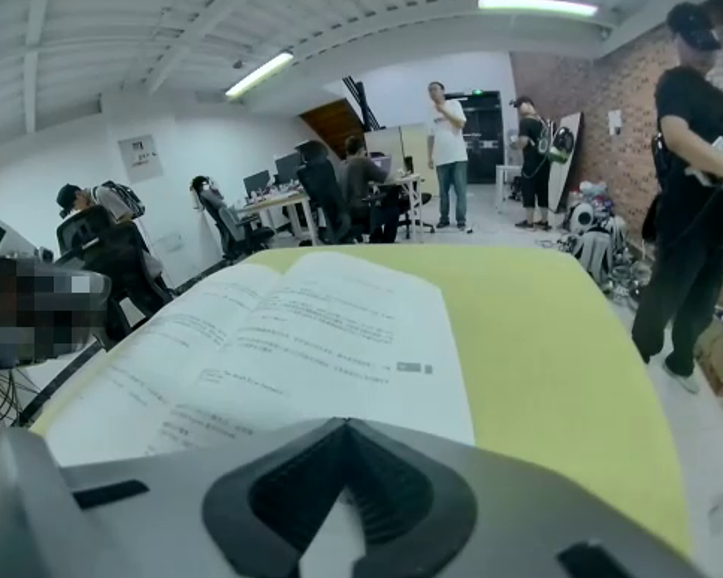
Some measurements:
**Question:** what is distance between the spot at pixel (410, 130) and the spot at pixel (168, 150)
Measure in m. Tell me briefly.
**Answer:** I get 4.86 meters.

**Question:** what is distance between the spot at pixel (250, 184) and the spot at pixel (332, 185)
Measure in m. Tell me briefly.
**Answer:** I get 2.52 meters.

**Question:** what is distance between the spot at pixel (215, 175) and the spot at pixel (384, 160)
Measure in m. Tell me briefly.
**Answer:** I get 2.69 meters.

**Question:** Check whether the spot at pixel (410, 130) lies at a greater depth than the spot at pixel (215, 175). Reply YES or NO.
**Answer:** YES.

**Question:** What depth does the camera see the spot at pixel (250, 184) at? Measure in m. Tell me briefly.
**Answer:** Depth: 3.31 meters.

**Question:** Given 0.78 meters, is the spot at pixel (332, 185) nearer the camera than that? Reply YES or NO.
**Answer:** NO.

